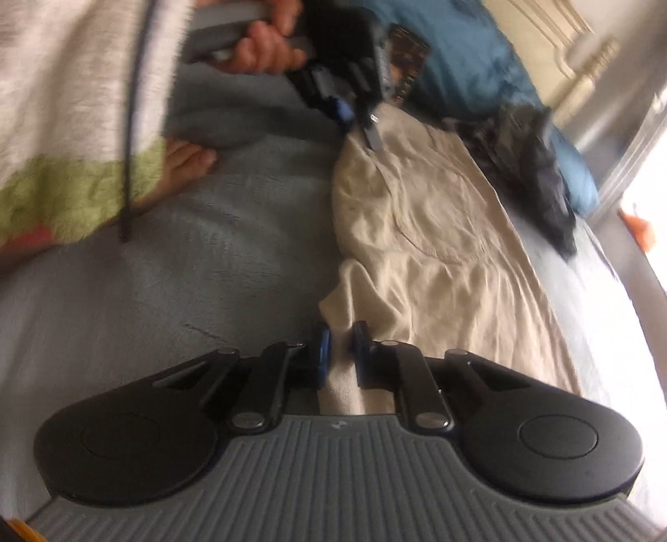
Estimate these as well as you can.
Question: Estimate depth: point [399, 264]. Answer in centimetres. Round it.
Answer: 21 cm.

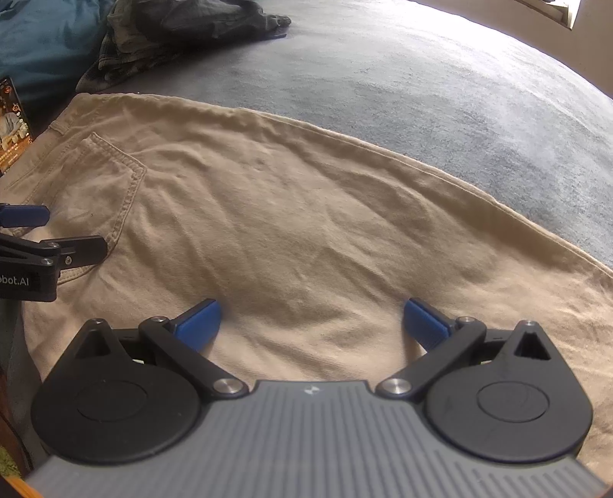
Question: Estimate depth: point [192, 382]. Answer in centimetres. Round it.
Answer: 6 cm.

